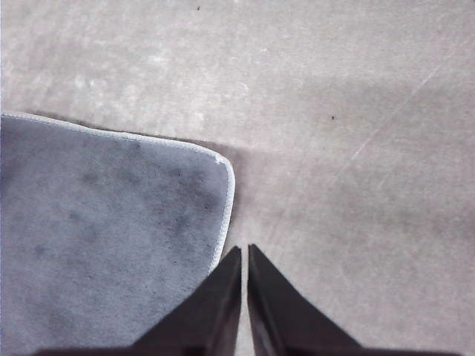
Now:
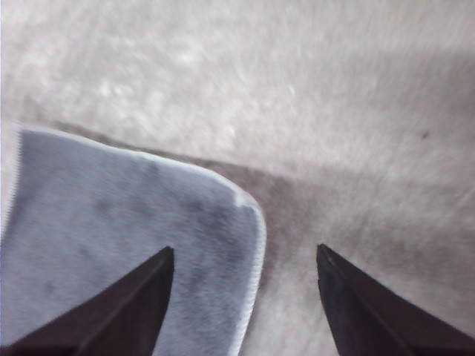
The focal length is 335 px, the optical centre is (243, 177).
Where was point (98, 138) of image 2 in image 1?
[77, 122]
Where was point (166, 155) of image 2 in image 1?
[145, 135]
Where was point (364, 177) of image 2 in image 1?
[296, 145]
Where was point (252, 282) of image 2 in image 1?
[226, 218]
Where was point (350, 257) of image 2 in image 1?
[289, 196]
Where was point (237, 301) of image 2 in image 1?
[214, 233]
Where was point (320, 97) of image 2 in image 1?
[266, 92]
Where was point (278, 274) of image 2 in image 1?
[242, 213]
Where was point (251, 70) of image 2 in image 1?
[213, 70]
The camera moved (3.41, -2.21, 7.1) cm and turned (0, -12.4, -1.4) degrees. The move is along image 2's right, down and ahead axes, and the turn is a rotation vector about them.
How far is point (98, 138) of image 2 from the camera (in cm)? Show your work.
In image 1: (77, 122)
Lens distortion: small
Corrected for the turn = (77, 122) rotated by (0, 12.4, 1.4) degrees = (161, 123)
Shift in x = 161 - 98 = 63 px
Pixels from centre = 161 - 243 = -82 px
Depth = (focal length * move right - pixels from centre * move ahead) / shift = (335 * 3.41 - (-82) * 7.1) / 63 = (1142.35 - (-582.2)) / 63 = 1724.55 / 63 = 27.4 cm
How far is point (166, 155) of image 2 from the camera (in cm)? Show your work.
In image 1: (145, 135)
Lens distortion: small
Corrected for the turn = (145, 135) rotated by (0, 12.4, 1.4) degrees = (221, 135)
Shift in x = 221 - 166 = 55 px
Pixels from centre = 221 - 243 = -22 px
Depth = (focal length * move right - pixels from centre * move ahead) / shift = (335 * 3.41 - (-22) * 7.1) / 55 = (1142.35 - (-156.2)) / 55 = 1298.55 / 55 = 23.6 cm
